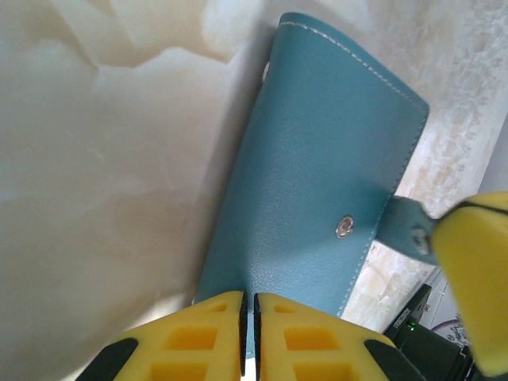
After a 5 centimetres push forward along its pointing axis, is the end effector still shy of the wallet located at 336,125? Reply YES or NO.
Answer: NO
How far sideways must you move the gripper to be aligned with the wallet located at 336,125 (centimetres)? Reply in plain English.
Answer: Close to 2.6 centimetres right.
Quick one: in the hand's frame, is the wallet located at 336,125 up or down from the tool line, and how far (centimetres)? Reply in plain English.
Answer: You need 4.9 centimetres up.
